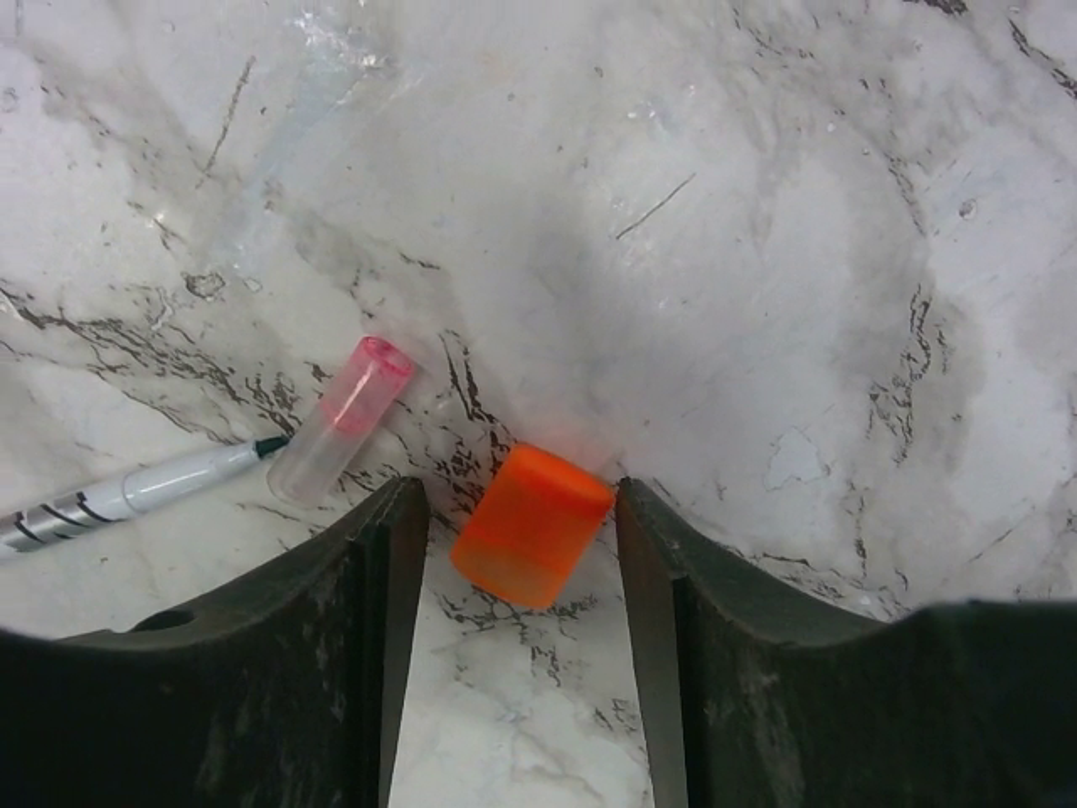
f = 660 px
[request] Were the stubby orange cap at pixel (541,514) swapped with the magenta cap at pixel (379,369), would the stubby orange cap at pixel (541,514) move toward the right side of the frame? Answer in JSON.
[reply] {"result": "no"}
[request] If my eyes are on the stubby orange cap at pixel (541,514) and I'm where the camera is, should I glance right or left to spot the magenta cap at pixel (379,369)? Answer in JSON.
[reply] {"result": "left"}
